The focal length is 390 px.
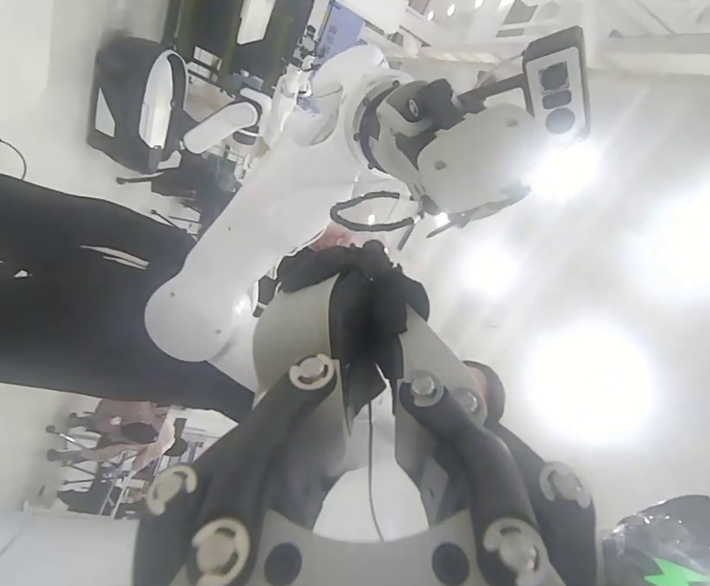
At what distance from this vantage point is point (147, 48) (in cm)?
207.3

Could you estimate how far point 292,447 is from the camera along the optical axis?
0.267 ft

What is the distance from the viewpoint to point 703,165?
4.364 metres

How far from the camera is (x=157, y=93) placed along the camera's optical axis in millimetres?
2132

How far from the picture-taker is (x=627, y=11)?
507.2 centimetres

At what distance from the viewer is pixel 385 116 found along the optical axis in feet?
0.765

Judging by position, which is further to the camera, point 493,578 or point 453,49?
point 453,49

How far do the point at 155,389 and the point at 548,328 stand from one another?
5.446 meters

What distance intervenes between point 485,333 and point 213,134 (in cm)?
469.7

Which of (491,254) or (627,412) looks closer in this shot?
(627,412)

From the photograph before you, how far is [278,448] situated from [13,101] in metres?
0.633

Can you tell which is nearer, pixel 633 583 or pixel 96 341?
pixel 633 583

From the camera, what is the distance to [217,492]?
7.0 cm

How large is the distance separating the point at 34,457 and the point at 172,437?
3.546 ft

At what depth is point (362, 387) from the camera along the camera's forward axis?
11.9 centimetres

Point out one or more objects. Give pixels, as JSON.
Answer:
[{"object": "thin dark strand", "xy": [371, 458]}]

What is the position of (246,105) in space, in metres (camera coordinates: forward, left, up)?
(2.311, 0.624, 1.106)

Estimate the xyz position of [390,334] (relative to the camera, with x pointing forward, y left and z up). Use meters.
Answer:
(0.110, -0.011, -0.012)
